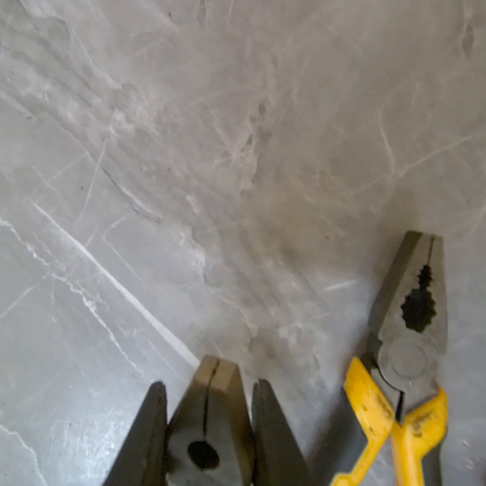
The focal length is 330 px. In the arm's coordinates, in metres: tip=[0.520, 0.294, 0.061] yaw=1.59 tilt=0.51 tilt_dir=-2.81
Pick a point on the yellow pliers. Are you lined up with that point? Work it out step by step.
Yellow pliers: pixel (397, 398)
Spot straight below the gripper: (204, 400)
Offset right in the image ≈ 0.067 m
Offset up in the image ≈ -0.012 m
Image right, in the arm's axes = (cos(yaw), sin(yaw)) = (cos(1.59), sin(1.59)) = (-0.019, 1.000)
Image up, in the arm's axes = (-sin(yaw), cos(yaw)) = (-1.000, -0.019)
Move = offset right · image right + offset up · image up = 0.067 · (-0.019, 1.000) + (-0.012) · (-1.000, -0.019) = (0.011, 0.067) m
Goal = tip + move = (0.520, 0.294) + (0.011, 0.067) = (0.531, 0.361) m
Length of the move = √(0.011² + 0.067²) = 0.068 m
Lined up (within 0.02 m)? 0.068 ≥ 0.02, so no
